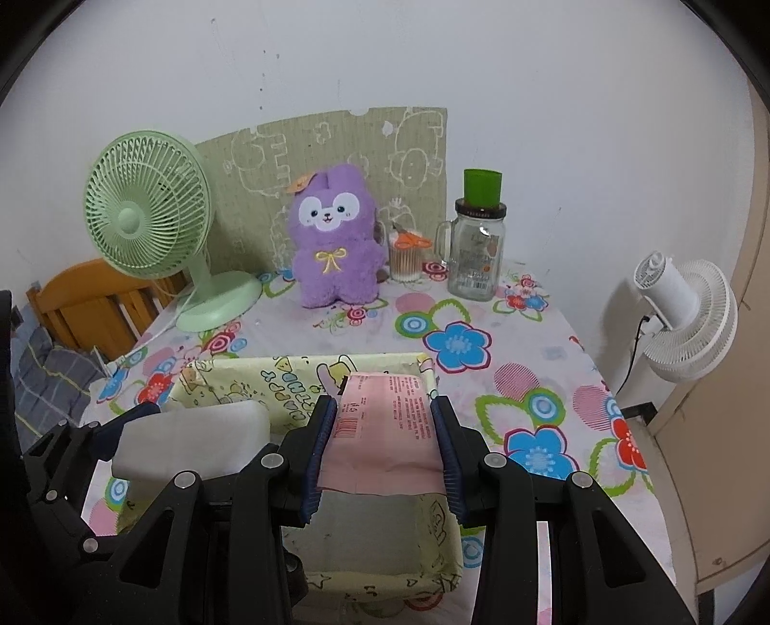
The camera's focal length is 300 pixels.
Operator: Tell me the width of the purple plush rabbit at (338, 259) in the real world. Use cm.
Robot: 11.5 cm, roughly.
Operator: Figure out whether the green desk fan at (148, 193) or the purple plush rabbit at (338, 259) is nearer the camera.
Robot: It's the green desk fan.
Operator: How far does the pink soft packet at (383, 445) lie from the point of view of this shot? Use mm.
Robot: I'd estimate 93 mm.
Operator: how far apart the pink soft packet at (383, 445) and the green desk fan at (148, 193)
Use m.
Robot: Close to 0.369 m.
